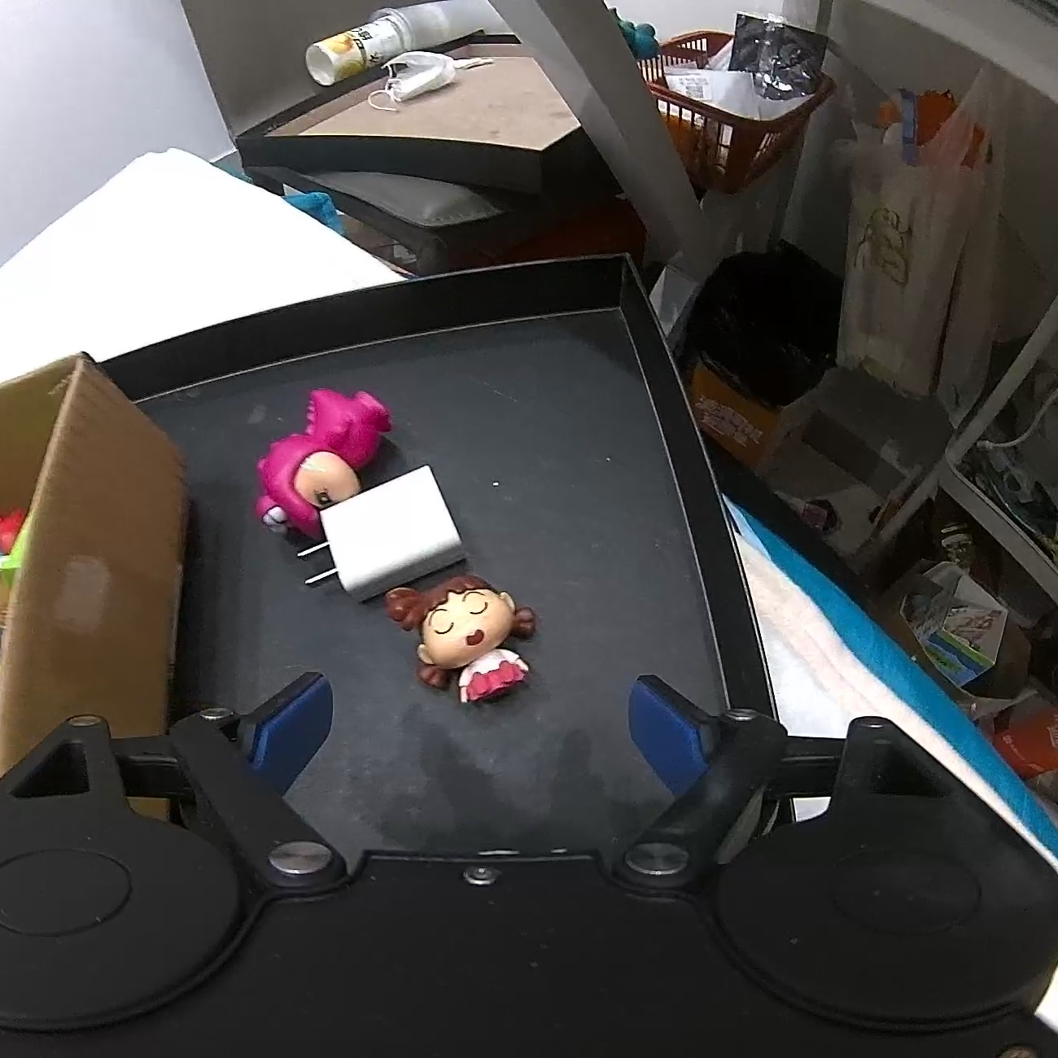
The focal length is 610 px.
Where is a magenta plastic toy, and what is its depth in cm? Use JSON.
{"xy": [307, 472], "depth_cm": 22.1}
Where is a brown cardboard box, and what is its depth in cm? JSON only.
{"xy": [54, 442], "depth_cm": 16.0}
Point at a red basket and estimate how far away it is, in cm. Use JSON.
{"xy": [723, 148], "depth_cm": 34.4}
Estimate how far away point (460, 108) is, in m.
0.493
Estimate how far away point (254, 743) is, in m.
0.091
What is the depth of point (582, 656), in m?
0.212
